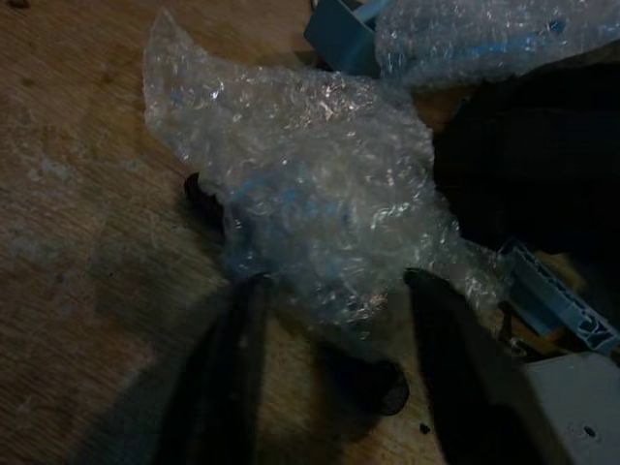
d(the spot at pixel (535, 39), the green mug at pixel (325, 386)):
green mug not found
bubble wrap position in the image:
(321, 203)
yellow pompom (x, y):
not in this picture
